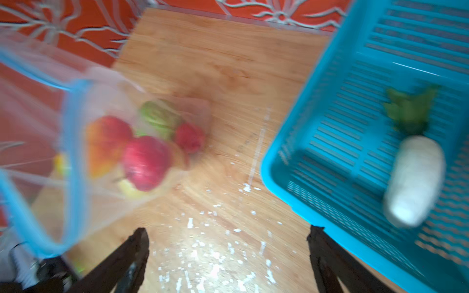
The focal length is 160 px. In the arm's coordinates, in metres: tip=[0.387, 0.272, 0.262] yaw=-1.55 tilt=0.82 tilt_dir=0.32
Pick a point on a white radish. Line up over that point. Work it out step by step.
White radish: at (417, 176)
Going straight down, the gripper lands at: (265, 208)
Offset right in the image ≈ 0.216 m
Offset up in the image ≈ 0.043 m
Image right, in the arm's axes = (cos(yaw), sin(yaw)) = (cos(-1.55), sin(-1.55)) = (0.021, -1.000)
Image up, in the arm's axes = (-sin(yaw), cos(yaw)) = (1.000, 0.021)
Move = offset right × image right + offset up × image up = 0.216 × (0.021, -1.000) + 0.043 × (1.000, 0.021) = (0.048, -0.215) m
Target = tip + move = (0.387, 0.272) + (0.048, -0.215) = (0.435, 0.057) m
Length of the move = √(0.048² + (-0.215)²) = 0.220 m
Already lined up (within 0.02 m)? 0.220 ≥ 0.02, so no
